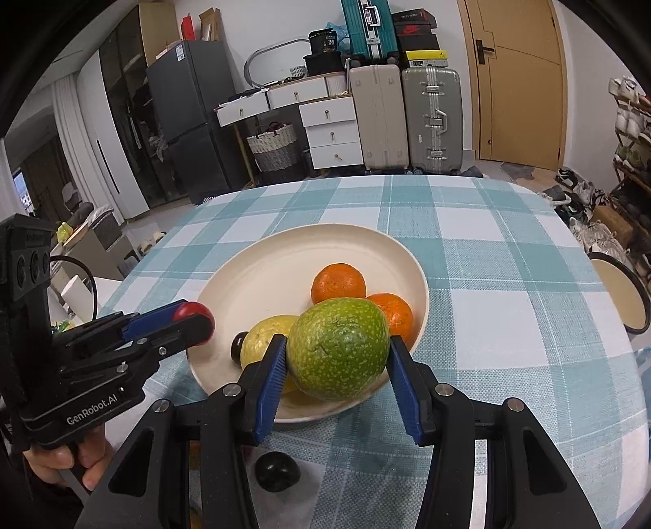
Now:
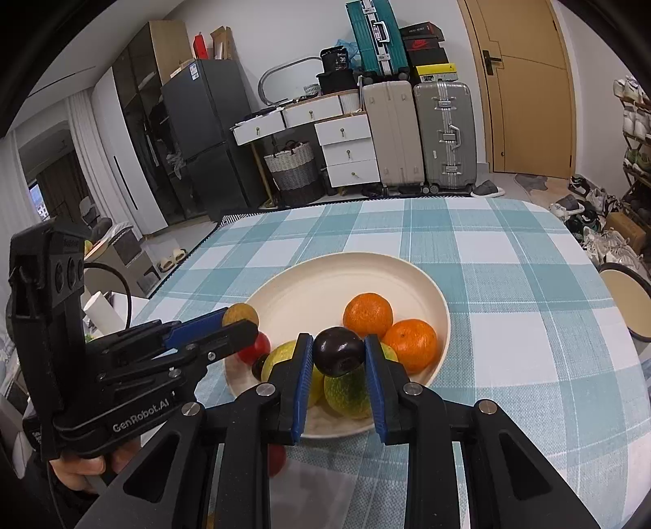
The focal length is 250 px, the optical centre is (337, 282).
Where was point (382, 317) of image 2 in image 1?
[353, 289]
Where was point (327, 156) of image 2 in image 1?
[310, 138]
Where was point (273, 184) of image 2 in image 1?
[255, 165]
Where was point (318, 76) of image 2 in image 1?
[305, 58]
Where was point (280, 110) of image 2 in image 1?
[264, 91]
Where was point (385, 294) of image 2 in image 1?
[358, 266]
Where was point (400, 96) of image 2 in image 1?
[387, 79]
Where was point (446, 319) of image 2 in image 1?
[425, 295]
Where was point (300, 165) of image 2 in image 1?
[283, 146]
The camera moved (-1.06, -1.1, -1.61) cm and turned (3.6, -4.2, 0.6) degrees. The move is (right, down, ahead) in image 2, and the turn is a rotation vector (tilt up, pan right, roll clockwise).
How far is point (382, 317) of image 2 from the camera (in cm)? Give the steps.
Match in image 1: (353, 289)
Lens distortion: small
With the camera's turn undone = (353, 289) rotated by (-3.6, 4.2, -0.6) degrees = (372, 305)
Shift in y = 305 - 317 = -12 px
Pixels from centre = 305 - 282 = 23 px
Depth = (focal length * move down - pixels from centre * move ahead) / shift = (250 * (-1.1) - 23 * (-1.61)) / (-12) = (-275 - (-37.03)) / (-12) = -237.97 / (-12) = 19.8 cm
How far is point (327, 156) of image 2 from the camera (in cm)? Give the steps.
Match in image 1: (310, 138)
Lens distortion: too large to triangulate
Depth ≈ 150.7 cm
